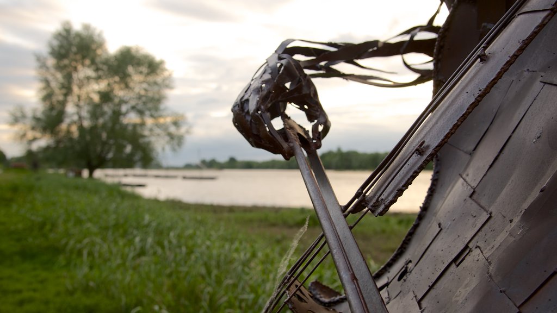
(1) What's the minimum gripper opening that fits around the metal rod seen at (338, 233)? Write numbers in words.
Solution: five centimetres
(2) depth from camera for the metal rod seen at (338, 233)
Write numbers in words.
Solution: one hundred eighteen centimetres
